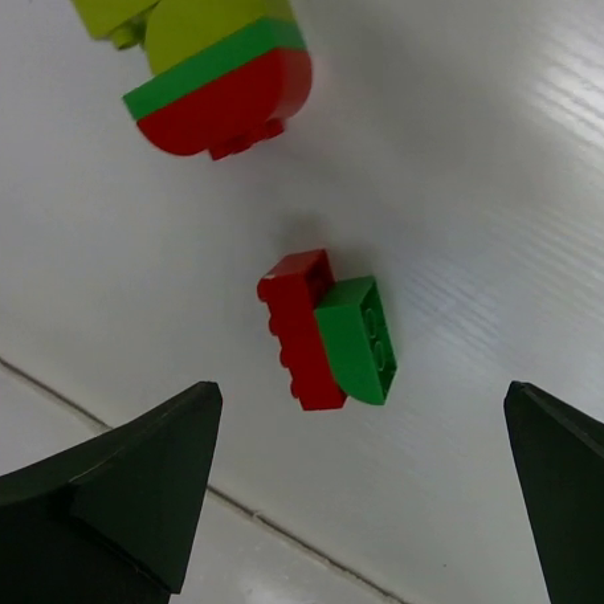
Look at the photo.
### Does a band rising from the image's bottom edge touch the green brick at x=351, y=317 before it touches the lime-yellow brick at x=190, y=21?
Yes.

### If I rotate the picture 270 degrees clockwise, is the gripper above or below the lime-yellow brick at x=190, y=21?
Above.

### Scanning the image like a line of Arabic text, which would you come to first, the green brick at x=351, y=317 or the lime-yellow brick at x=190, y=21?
The green brick.

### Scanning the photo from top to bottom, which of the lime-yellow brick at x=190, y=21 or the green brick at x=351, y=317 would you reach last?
The green brick.

